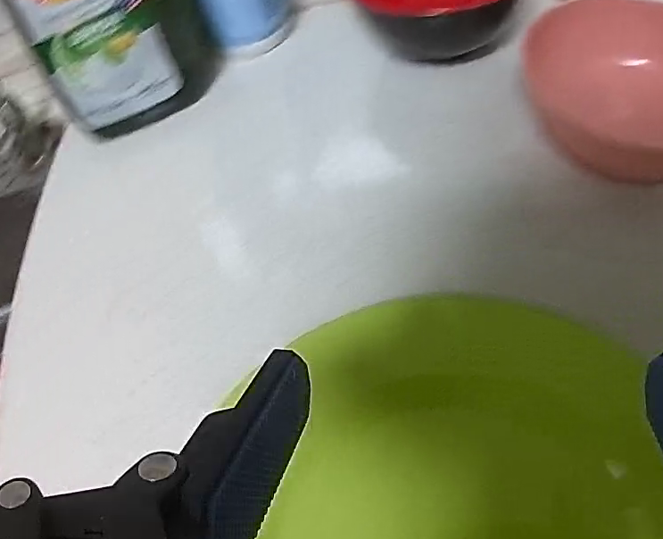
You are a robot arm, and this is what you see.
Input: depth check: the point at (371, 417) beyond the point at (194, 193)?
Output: No.
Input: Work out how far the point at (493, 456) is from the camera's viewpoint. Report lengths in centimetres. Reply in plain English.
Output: The depth is 19.8 cm.
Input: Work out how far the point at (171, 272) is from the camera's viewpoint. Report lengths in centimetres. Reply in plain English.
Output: About 29.3 cm.
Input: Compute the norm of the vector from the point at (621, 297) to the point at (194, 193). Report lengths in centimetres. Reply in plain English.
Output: Close to 24.1 cm.
